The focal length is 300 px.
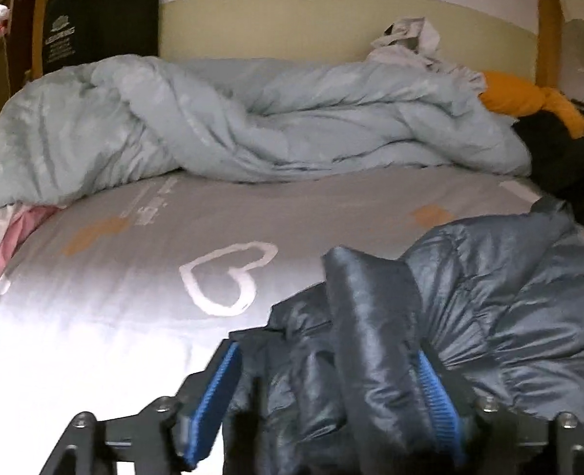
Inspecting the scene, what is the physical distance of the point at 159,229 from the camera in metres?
0.44

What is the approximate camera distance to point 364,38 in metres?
0.82

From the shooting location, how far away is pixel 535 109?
69.6 cm

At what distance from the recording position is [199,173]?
59.0 cm

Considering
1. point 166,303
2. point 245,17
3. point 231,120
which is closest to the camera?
point 166,303

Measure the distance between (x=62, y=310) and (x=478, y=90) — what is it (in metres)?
1.12

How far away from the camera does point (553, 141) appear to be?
22.22 inches

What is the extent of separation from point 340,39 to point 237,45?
334mm

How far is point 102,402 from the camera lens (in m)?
0.18

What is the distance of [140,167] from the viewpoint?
0.60 m

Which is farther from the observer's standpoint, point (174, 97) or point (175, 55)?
point (175, 55)

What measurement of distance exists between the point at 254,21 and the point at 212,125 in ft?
1.87

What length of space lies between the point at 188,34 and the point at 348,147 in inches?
28.26

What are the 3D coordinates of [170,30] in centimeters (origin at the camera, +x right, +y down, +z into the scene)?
(-42.7, -71.5, 78.6)

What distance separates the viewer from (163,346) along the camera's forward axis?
0.24m

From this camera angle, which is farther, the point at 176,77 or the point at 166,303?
the point at 176,77

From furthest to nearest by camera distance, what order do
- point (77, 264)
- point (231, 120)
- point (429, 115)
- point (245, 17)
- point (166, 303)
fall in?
point (245, 17) > point (429, 115) > point (231, 120) > point (77, 264) > point (166, 303)

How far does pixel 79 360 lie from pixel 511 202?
73.3 centimetres

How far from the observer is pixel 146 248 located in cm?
39.3

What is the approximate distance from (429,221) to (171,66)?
0.62 meters

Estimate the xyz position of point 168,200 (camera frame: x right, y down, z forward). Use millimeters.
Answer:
(-235, -73, 535)

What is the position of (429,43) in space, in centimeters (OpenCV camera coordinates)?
(37.9, -58.1, 67.5)

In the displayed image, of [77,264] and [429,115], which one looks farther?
[429,115]
